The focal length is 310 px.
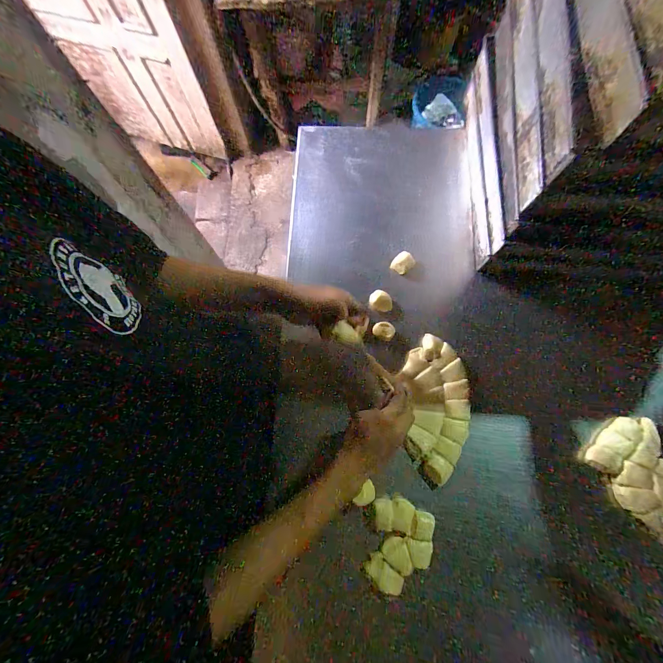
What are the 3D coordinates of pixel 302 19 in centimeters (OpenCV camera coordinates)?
(-10.5, -111.8, 111.4)

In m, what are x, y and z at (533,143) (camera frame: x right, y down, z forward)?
(0.282, -0.262, 0.434)

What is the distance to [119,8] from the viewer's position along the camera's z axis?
1144 mm

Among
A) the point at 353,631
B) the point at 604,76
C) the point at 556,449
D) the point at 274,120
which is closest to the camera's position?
the point at 604,76

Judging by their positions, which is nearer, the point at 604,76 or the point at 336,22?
the point at 604,76

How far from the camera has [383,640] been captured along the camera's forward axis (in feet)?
1.299

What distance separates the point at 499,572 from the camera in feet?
1.494

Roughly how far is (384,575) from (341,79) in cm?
166.7

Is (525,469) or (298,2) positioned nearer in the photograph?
(525,469)

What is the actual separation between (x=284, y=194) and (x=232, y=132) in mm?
410

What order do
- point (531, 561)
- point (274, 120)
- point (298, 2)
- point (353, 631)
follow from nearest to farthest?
point (353, 631) → point (531, 561) → point (298, 2) → point (274, 120)

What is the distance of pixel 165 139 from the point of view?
1775mm

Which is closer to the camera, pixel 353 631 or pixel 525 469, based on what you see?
pixel 353 631

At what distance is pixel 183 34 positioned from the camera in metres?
1.287

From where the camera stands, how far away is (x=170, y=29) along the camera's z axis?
46.22 inches

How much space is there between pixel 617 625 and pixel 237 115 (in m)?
2.065

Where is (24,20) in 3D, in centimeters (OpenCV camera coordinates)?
(-49.5, -50.3, 50.2)

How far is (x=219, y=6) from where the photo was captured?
111.7cm

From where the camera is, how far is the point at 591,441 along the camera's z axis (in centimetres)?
50.3

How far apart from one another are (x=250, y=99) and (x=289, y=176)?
37.3 centimetres

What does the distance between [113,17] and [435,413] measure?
1794 mm

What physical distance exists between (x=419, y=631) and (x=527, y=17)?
0.935 m

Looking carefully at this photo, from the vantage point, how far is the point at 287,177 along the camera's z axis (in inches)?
67.76
